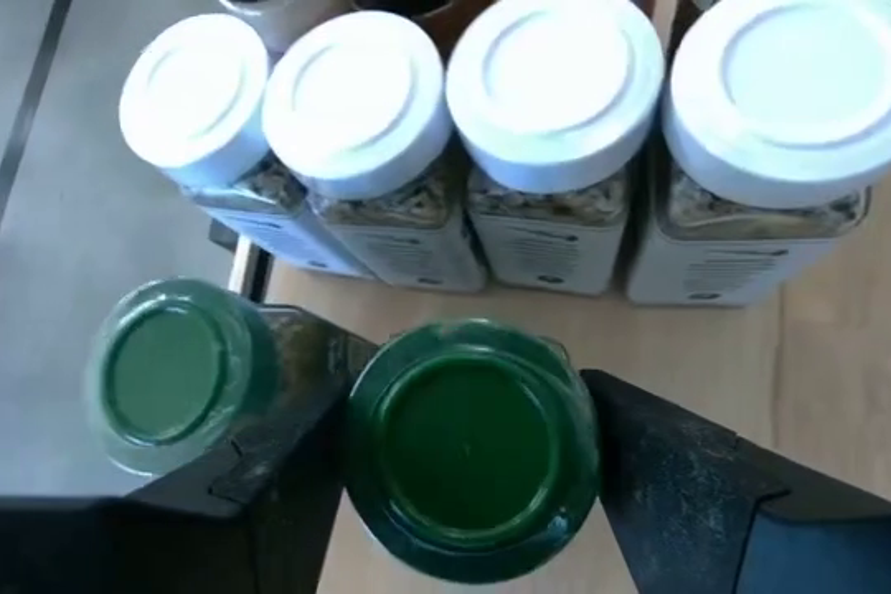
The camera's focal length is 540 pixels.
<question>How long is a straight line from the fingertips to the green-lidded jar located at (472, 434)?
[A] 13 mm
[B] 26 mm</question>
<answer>B</answer>
